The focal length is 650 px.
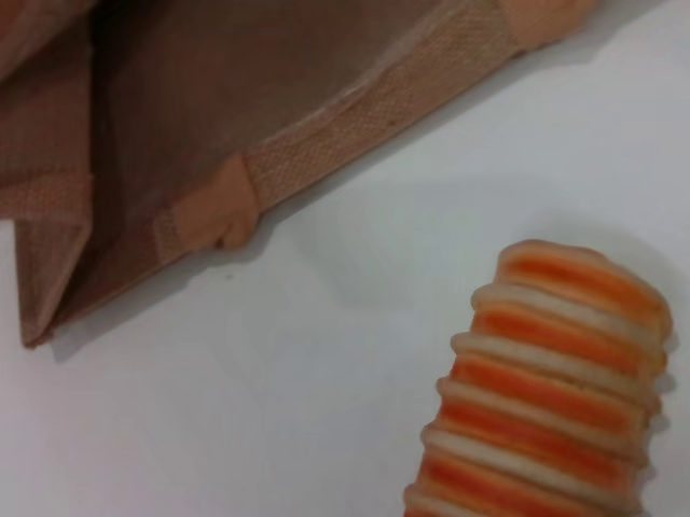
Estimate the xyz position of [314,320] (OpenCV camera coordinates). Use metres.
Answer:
(-0.015, 0.024, 0.259)

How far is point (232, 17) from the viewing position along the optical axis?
0.333 meters

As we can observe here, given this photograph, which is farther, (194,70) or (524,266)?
(194,70)

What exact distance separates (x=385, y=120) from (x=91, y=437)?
18.1 centimetres

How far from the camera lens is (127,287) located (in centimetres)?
29.0

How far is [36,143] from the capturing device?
28.2 centimetres

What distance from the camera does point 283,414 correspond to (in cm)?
24.8

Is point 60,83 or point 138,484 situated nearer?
point 138,484

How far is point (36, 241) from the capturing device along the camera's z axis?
0.308m

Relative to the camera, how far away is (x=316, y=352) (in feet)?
0.831

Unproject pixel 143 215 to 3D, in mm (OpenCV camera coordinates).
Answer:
(-95, -20, 301)

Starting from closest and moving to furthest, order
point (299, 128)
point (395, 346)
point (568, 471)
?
point (568, 471)
point (395, 346)
point (299, 128)

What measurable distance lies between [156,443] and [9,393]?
0.279ft

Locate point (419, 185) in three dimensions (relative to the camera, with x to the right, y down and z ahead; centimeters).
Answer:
(2.8, -3.0, 26.6)

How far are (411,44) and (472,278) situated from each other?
0.355ft

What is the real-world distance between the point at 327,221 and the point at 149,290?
8.7 centimetres

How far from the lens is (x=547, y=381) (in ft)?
0.588

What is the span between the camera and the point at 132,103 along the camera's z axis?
1.101ft

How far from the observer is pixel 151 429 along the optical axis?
26.5cm

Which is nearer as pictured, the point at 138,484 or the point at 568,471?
the point at 568,471

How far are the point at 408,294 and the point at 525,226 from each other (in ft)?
0.166

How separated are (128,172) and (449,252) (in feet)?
0.537

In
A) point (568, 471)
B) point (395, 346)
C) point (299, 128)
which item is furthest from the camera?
point (299, 128)
